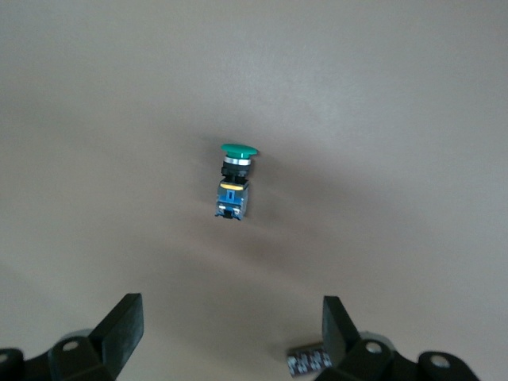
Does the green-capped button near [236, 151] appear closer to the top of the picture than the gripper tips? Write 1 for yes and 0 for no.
1
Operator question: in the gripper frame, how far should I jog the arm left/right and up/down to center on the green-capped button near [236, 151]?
left by 8mm, then up by 83mm
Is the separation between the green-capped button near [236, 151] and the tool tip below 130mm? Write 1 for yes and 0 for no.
0
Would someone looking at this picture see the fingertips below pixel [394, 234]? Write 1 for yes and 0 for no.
1
